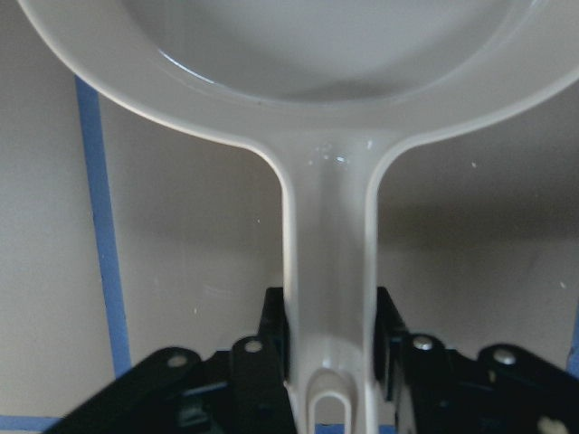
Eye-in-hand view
point [137, 166] depth from viewpoint:
20 cm
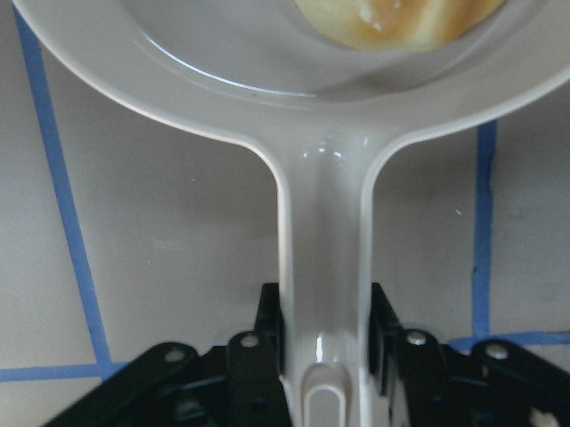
point [21, 292] depth from viewpoint:
25 cm
